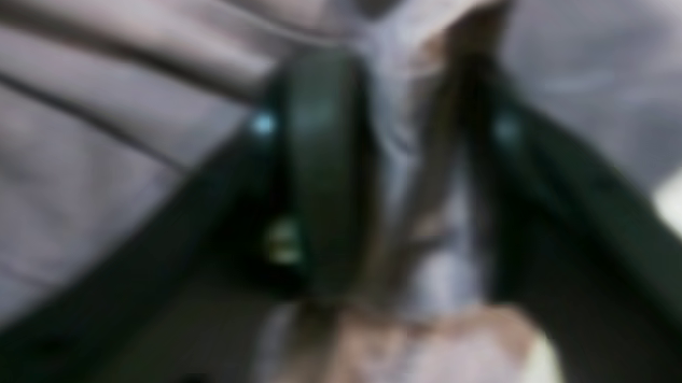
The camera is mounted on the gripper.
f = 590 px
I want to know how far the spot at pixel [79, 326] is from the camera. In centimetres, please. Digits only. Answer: 6.4
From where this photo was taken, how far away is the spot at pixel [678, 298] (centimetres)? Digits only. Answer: 5.9
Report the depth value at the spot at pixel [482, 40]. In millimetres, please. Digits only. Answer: 103
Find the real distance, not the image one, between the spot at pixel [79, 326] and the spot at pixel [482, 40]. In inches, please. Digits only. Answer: 3.0
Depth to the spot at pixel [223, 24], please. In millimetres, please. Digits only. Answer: 105
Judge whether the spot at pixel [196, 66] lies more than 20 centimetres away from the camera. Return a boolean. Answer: false
